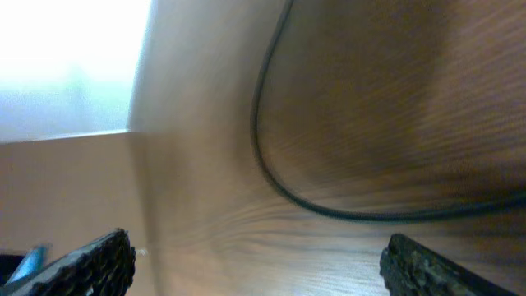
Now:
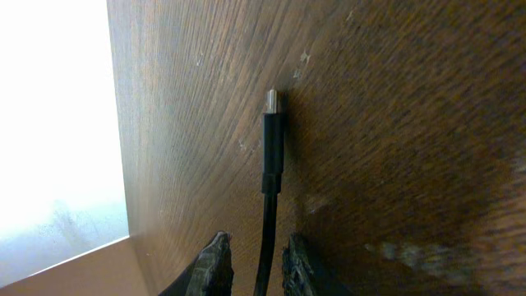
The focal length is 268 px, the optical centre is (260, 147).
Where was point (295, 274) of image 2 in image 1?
on the gripper
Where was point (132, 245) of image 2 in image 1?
[132, 139]
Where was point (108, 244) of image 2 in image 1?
[110, 133]
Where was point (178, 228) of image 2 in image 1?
[200, 80]
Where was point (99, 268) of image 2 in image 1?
[99, 151]
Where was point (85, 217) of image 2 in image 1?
[99, 95]
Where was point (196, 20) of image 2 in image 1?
out of view
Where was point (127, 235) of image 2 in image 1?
[129, 130]
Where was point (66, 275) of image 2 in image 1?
[69, 149]
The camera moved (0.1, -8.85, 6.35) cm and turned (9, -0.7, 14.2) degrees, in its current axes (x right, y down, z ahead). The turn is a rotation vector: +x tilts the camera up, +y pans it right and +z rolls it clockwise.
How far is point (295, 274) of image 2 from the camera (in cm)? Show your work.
Match in image 1: it moves with the camera, so can't triangulate
Depth by eye ≈ 7.4 cm
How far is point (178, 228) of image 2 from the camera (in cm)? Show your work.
Match in image 1: (200, 80)
Lens distortion: small
Without the rotation = (200, 80) rotated by (-9, 0.7, -14.2) degrees = (196, 139)
Shift in y = 139 - 228 = -89 px
Pixels from centre = 139 - 147 = -8 px
Depth = (focal length × move down - pixels from centre × move ahead) / shift = (268 × (-8.85) - (-8) × 6.35) / (-89) = (-2371.8 - (-50.8)) / (-89) = -2321 / (-89) = 26.1 cm
